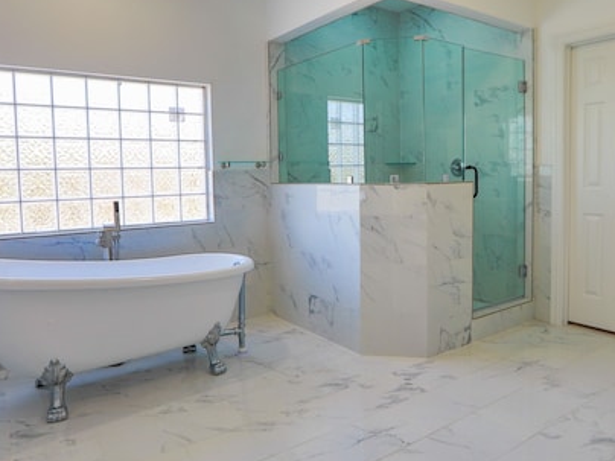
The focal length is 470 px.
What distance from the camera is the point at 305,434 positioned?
6.71ft

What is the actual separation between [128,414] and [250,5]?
113 inches

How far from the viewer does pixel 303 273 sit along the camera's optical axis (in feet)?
11.3

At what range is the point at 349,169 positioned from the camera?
308 centimetres

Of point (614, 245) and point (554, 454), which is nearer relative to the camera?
point (554, 454)

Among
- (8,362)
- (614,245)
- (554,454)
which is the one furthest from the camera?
(614,245)

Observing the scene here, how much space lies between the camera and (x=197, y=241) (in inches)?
138

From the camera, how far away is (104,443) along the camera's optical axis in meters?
2.09

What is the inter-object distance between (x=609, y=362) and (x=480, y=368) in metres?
0.75

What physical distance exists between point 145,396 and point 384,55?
7.98 ft

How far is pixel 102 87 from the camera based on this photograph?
3205 millimetres

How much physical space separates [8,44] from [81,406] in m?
2.04

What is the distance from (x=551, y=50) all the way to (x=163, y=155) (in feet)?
9.30

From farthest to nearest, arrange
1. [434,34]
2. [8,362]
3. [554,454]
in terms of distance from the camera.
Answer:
[434,34] > [8,362] > [554,454]

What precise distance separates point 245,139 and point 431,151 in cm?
143

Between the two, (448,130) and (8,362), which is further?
(448,130)

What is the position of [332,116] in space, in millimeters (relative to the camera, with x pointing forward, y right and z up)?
(3344, 188, 820)

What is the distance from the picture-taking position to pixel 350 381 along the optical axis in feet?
8.39

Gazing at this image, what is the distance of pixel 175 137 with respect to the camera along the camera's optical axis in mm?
3495

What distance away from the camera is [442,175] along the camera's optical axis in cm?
294

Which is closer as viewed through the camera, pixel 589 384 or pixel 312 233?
pixel 589 384

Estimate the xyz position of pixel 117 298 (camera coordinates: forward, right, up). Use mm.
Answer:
(2360, -886, -319)

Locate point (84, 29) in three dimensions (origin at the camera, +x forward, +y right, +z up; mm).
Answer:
(3013, -1367, 1250)
